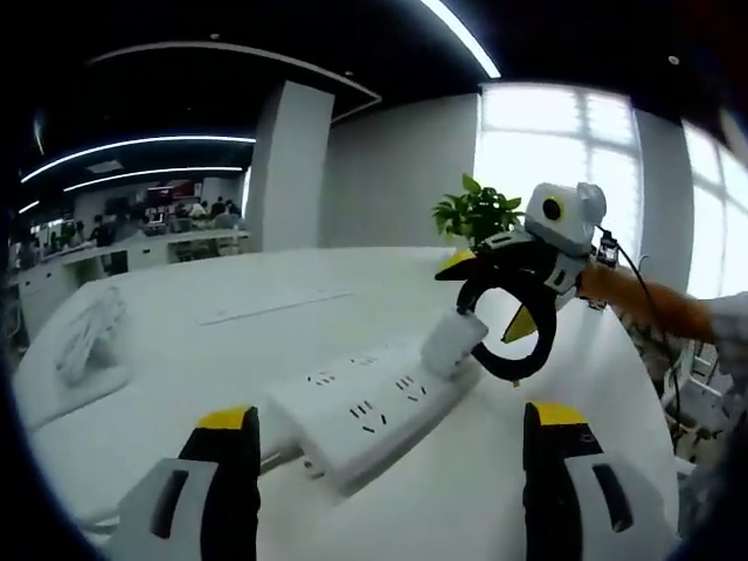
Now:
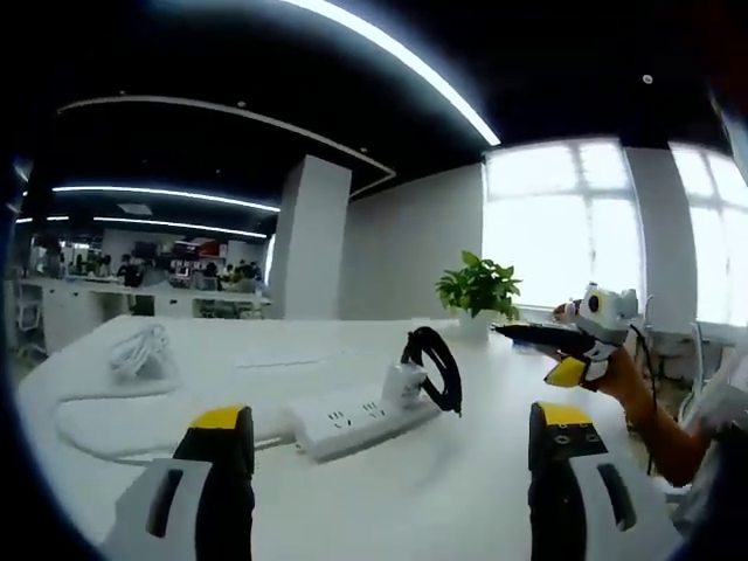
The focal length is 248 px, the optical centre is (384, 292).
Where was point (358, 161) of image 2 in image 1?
[341, 86]
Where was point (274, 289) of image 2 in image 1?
[251, 222]
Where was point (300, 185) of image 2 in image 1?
[278, 112]
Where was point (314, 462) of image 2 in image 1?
[340, 494]
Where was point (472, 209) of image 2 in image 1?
[465, 139]
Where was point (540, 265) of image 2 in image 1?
hidden
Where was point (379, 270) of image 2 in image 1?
[362, 197]
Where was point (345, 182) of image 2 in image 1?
[327, 108]
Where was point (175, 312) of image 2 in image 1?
[148, 262]
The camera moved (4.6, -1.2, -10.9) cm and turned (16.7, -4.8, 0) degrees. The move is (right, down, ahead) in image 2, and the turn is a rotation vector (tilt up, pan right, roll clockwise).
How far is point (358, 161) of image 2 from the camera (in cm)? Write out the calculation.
In image 1: (341, 86)
Lens distortion: too large to triangulate
Depth by eye ≈ 302.2 cm
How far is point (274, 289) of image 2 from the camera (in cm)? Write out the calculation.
In image 1: (251, 222)
Lens distortion: too large to triangulate
Depth by eye ≈ 281.7 cm
